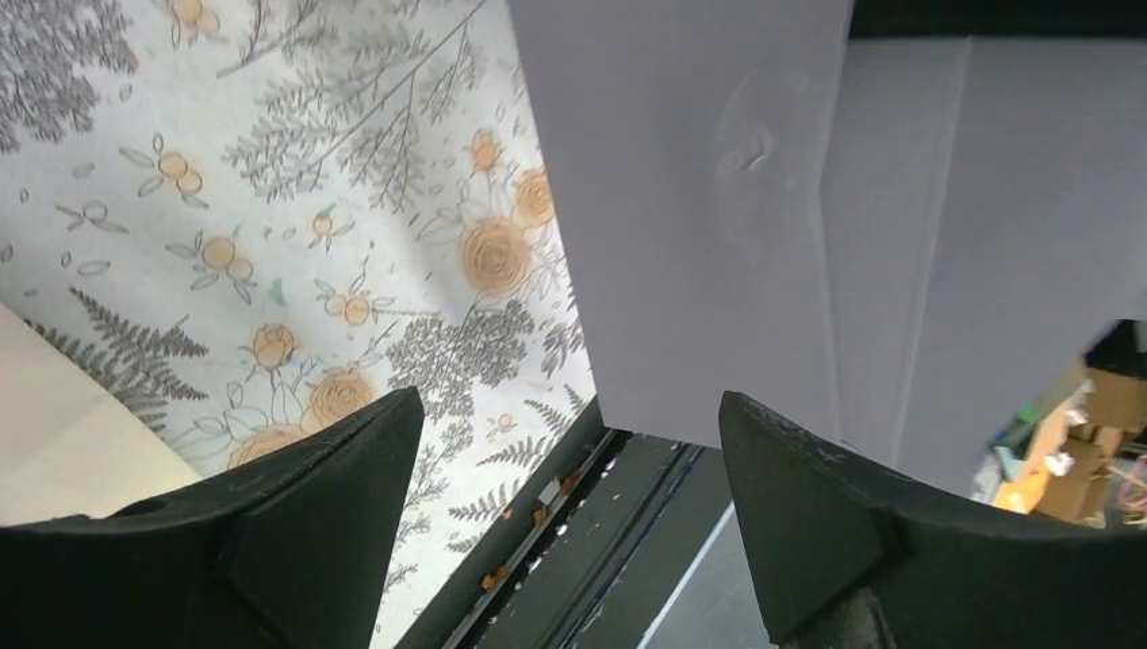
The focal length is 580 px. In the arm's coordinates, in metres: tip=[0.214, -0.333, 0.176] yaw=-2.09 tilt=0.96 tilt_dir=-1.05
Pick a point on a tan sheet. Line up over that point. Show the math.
Tan sheet: at (85, 460)
Where the gripper would land: (375, 344)
Offset right in the image ≈ -0.110 m
Offset up in the image ≈ -0.033 m
Image right, in the arm's axes = (cos(yaw), sin(yaw)) = (cos(-2.09), sin(-2.09)) = (-0.496, -0.868)
Image up, in the arm's axes = (-sin(yaw), cos(yaw)) = (0.868, -0.496)
Move = offset right * image right + offset up * image up = -0.110 * (-0.496, -0.868) + (-0.033) * (0.868, -0.496) = (0.026, 0.112) m
New position = tip + move = (0.214, -0.333) + (0.026, 0.112) = (0.240, -0.221) m
Distance to move = sqrt(0.026^2 + 0.112^2) = 0.115 m
Lined up before moving (within 0.02 m)? 0.115 >= 0.02, so no
